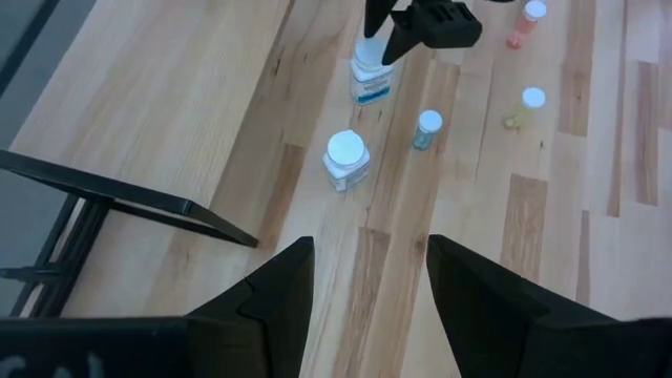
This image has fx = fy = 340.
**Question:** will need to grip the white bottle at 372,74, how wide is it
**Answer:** Just about 49 millimetres.

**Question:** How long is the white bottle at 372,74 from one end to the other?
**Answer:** close to 82 millimetres

